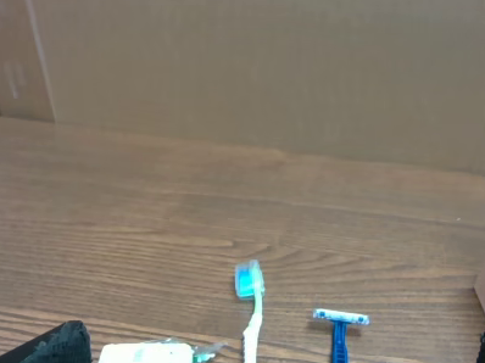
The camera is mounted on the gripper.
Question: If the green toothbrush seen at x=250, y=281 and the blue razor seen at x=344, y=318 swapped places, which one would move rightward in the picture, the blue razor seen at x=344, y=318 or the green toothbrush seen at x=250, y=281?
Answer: the green toothbrush

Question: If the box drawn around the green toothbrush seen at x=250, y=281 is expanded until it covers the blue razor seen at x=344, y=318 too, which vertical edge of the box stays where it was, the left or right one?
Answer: left

